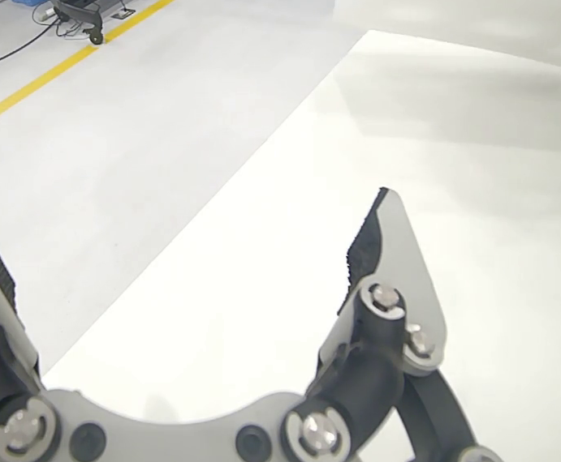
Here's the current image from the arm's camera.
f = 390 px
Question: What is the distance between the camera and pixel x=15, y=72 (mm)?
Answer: 1618 millimeters

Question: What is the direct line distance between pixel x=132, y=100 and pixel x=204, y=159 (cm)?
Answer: 49.6 centimeters

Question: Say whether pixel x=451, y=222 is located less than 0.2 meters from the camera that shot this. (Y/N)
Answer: N

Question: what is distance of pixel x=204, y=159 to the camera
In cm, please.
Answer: 127.6 centimeters

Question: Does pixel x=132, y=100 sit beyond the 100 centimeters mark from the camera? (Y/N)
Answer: Y

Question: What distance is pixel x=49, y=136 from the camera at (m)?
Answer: 1.332 meters

